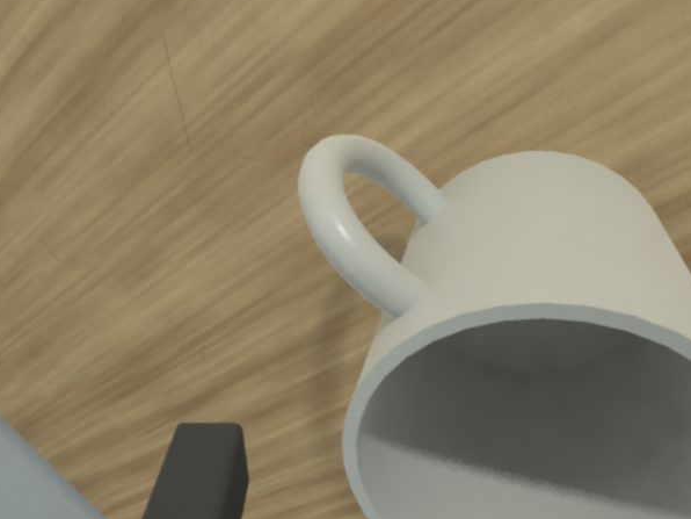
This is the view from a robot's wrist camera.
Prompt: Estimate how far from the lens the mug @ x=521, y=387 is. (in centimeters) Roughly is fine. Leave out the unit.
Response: 19

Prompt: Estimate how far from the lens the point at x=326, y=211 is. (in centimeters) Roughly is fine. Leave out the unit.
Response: 11

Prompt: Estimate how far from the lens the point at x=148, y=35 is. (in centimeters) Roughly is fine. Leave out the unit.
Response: 18

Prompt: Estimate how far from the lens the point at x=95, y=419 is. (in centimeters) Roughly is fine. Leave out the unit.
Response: 28

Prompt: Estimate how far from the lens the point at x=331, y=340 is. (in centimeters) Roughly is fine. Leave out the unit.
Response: 22

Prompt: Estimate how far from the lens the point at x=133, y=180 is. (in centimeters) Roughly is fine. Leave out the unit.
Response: 21

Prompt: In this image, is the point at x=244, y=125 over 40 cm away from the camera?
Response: no

